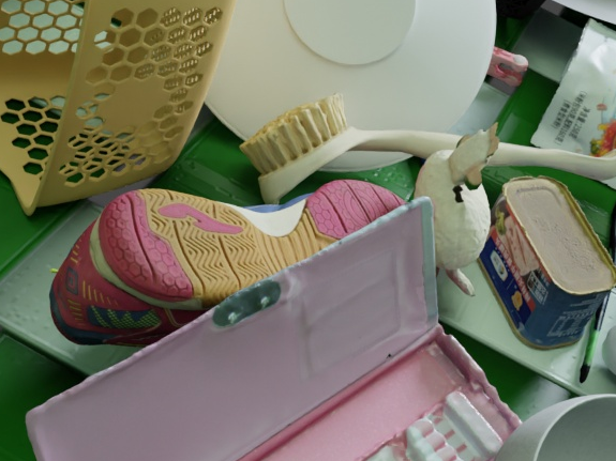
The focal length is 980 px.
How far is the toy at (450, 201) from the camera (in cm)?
58.7
